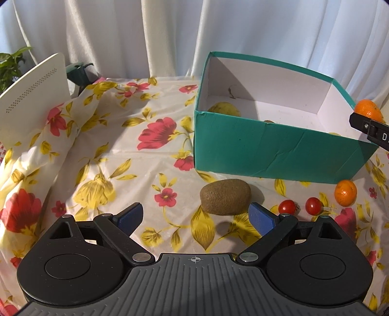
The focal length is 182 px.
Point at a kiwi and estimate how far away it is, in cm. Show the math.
Location: (225, 200)
Opposite edges: (200, 197), (251, 197)
Size in pixels = 251 - 200 = 51 px
Physical size ≈ 6.5 cm
Distance from the camera = focal length · physical size / size in pixels = 182 · 6.5 / 51 = 23.2 cm
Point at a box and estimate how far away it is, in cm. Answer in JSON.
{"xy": [275, 151], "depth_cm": 21.4}
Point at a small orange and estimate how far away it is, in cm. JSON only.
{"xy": [345, 192], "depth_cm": 21.3}
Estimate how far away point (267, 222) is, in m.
0.102
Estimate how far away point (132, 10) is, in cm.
30.4
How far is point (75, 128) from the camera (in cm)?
32.1
